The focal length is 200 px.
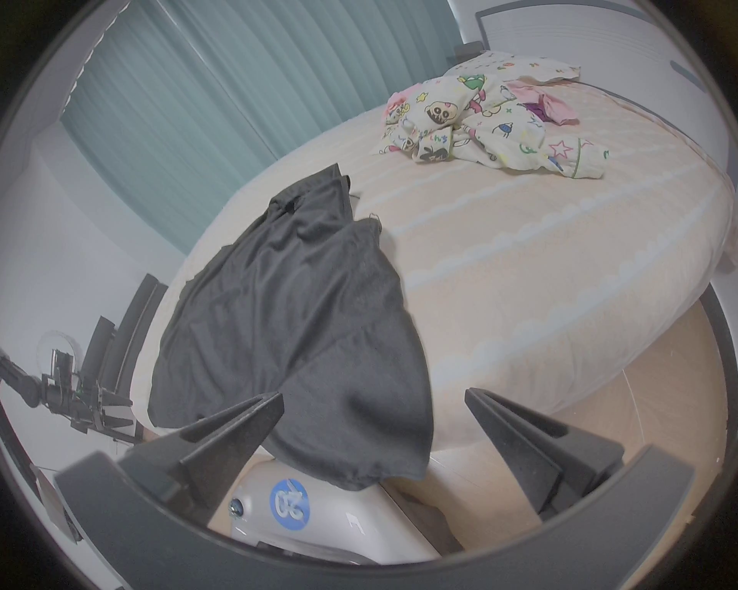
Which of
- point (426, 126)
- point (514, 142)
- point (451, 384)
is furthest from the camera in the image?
point (426, 126)

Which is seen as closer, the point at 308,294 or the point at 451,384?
the point at 451,384

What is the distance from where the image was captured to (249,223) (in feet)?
1.566

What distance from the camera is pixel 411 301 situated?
0.510 ft

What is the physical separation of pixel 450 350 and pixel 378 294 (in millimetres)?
70

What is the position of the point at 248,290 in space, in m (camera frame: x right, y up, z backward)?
(-0.173, 0.007, -0.261)

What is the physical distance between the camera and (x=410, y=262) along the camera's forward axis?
0.580 ft

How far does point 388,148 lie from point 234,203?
95.4 centimetres

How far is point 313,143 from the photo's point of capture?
0.826 meters

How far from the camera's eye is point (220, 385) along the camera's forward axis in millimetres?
189

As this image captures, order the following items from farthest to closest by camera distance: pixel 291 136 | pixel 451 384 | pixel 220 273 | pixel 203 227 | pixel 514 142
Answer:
pixel 203 227
pixel 291 136
pixel 220 273
pixel 514 142
pixel 451 384

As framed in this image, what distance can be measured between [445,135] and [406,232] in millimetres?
176

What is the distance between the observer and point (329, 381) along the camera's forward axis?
13.9 centimetres

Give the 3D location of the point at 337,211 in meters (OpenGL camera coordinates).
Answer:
(-0.043, 0.117, -0.263)

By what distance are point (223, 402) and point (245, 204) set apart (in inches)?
29.38

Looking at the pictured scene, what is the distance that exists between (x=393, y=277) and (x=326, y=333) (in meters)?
0.073

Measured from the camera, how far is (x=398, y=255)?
18.8cm

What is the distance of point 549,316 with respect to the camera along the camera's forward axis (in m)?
0.104

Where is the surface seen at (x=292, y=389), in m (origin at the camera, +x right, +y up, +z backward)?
(-0.062, -0.077, -0.147)

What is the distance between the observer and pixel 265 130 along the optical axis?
1135 mm

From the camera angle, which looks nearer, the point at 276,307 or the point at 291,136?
the point at 276,307

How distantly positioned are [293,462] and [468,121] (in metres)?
0.433

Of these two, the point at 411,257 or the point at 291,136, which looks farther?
the point at 291,136
